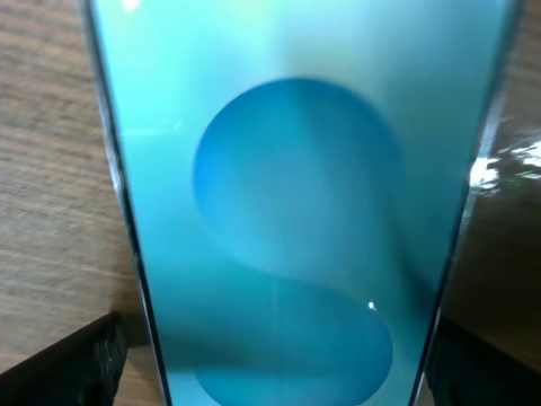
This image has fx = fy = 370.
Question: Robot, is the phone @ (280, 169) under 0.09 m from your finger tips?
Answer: yes

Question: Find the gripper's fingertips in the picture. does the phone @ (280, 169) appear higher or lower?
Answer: higher

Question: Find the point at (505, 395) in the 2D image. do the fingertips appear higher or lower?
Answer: higher

